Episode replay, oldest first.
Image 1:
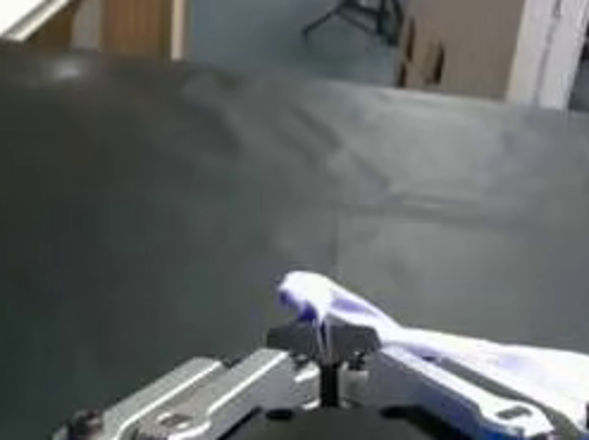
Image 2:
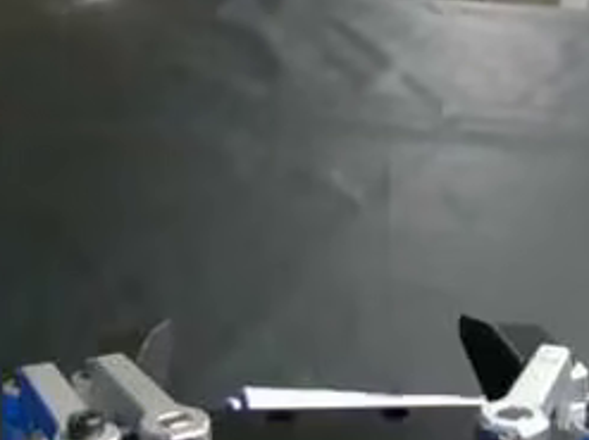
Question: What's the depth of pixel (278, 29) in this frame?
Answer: about 20.6in

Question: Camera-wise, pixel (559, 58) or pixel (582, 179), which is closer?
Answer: pixel (582, 179)

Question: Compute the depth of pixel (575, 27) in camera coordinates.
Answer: about 21.7in

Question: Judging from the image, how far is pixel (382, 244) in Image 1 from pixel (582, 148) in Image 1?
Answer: about 9.0in

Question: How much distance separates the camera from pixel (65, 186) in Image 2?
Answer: about 14.5in

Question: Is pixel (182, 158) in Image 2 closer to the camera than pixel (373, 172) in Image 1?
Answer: yes

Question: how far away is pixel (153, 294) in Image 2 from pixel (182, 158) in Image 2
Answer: about 3.9in

